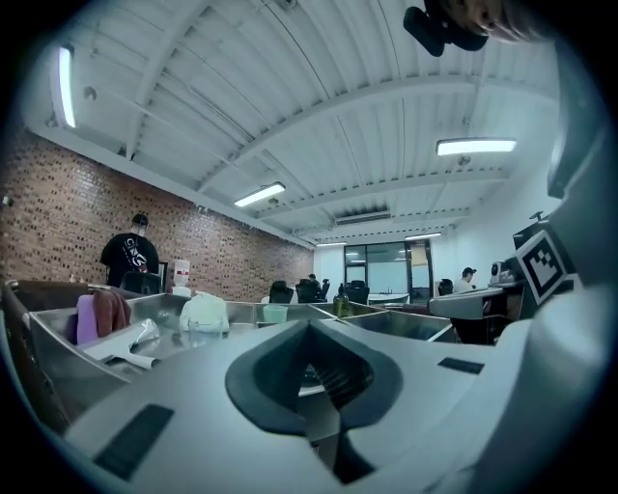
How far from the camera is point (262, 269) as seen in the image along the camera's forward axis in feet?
15.438

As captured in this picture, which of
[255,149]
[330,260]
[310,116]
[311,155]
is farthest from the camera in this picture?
[330,260]

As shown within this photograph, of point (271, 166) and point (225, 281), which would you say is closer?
point (271, 166)

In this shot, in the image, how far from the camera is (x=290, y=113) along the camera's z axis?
5.195 ft

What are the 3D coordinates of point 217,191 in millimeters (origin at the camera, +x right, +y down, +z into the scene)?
(-2426, -1446, 3306)

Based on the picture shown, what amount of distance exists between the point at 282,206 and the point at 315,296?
10.276 ft

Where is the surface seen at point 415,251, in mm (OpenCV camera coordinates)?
(4259, 190, 5177)

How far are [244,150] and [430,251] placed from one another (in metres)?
6.798

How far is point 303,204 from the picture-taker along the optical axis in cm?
383.8

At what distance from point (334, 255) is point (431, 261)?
13.204 feet

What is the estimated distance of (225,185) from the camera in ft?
10.169

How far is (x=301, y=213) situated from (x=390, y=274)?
4.218m

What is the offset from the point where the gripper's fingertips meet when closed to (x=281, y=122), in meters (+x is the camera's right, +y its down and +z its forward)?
(-0.430, -1.862, 1.601)

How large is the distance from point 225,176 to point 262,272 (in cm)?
309.7

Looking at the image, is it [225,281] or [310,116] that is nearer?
[310,116]

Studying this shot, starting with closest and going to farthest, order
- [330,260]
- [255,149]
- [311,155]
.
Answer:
[255,149], [311,155], [330,260]

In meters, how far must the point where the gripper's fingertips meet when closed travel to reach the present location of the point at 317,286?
5.163

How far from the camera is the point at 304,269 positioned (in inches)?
272.94

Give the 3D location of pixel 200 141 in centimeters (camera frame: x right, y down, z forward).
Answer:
(-190.5, -182.6, 183.1)

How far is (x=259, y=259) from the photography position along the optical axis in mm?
4638

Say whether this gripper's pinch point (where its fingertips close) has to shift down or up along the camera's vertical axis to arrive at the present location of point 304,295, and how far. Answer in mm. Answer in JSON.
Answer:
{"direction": "down", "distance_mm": 1445}

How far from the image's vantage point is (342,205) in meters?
4.056

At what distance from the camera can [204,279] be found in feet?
9.906

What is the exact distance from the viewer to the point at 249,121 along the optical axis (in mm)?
1649

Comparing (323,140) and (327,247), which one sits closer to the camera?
(323,140)

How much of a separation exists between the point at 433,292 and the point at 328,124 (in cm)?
654.7

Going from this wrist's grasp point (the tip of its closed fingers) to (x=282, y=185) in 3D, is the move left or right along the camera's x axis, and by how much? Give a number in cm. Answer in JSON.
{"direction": "left", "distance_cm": 51.1}
